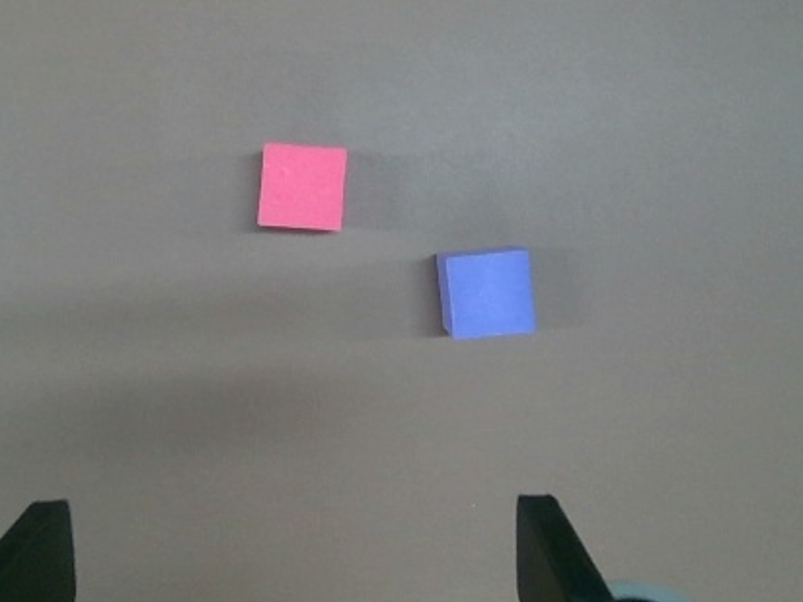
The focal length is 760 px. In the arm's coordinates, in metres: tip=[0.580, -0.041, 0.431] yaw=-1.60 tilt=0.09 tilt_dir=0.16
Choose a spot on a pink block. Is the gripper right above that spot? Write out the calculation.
Pink block: pixel (305, 176)
Going straight down, the gripper lands at: (337, 296)
Error right in the image ≈ -0.020 m
Error up in the image ≈ 0.091 m
Image right, in the arm's axes = (cos(yaw), sin(yaw)) = (cos(-1.60), sin(-1.60)) = (-0.029, -1.000)
Image up, in the arm's axes = (-sin(yaw), cos(yaw)) = (1.000, -0.029)
Move = error right * image right + error up * image up = -0.020 * (-0.029, -1.000) + 0.091 * (1.000, -0.029) = (0.092, 0.017) m
Target = tip + move = (0.580, -0.041) + (0.092, 0.017) = (0.672, -0.024) m
Length of the move = sqrt(0.092^2 + 0.017^2) = 0.094 m
Lined up (within 0.02 m)? 0.094 >= 0.02, so no
